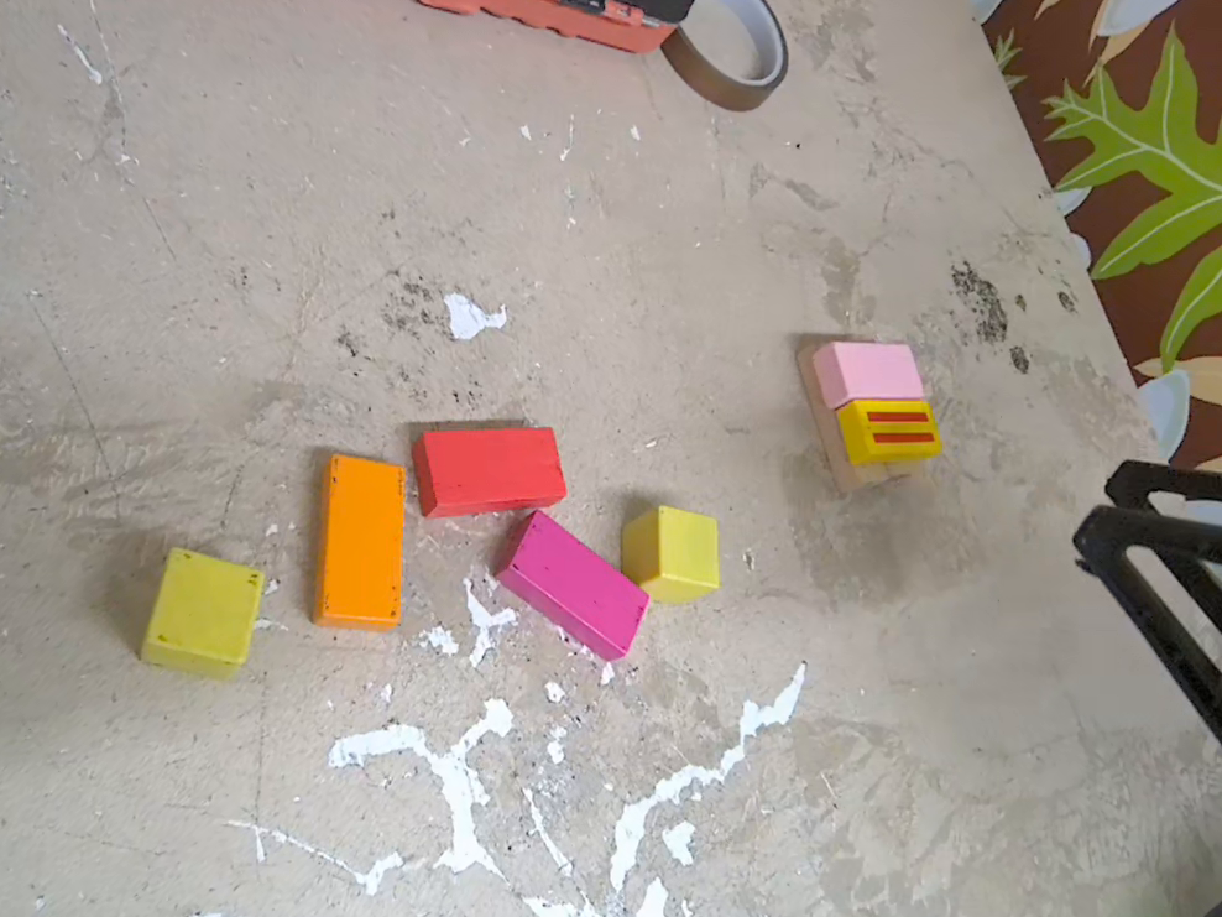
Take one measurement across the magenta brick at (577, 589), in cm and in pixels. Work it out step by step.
Actual span ≈ 6.2 cm
Edge pixels: (514, 541), (636, 634)
Span in pixels = √((636 − 514)² + (634 − 541)²) = 153 px
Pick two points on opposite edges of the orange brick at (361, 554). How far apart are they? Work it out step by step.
Actual span ≈ 5.8 cm
Edge pixels: (357, 627), (368, 460)
Span in pixels = √((368 − 357)² + (627 − 460)²) = 167 px
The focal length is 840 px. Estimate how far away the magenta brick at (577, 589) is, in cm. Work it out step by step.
Distance = focal length × actual span ÷ span in pixels = 840 × 6.2 ÷ 153 = 34.0 cm
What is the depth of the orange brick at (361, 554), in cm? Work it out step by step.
Distance = focal length × actual span ÷ span in pixels = 840 × 5.8 ÷ 167 = 29.2 cm
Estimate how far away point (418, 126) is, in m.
0.384
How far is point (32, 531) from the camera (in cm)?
26.7
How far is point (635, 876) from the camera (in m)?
0.328
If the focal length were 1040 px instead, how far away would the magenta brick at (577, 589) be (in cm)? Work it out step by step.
Distance = focal length × actual span ÷ span in pixels = 1040 × 6.2 ÷ 153 = 42.1 cm
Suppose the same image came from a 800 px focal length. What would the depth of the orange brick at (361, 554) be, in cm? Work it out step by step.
Distance = focal length × actual span ÷ span in pixels = 800 × 5.8 ÷ 167 = 27.8 cm
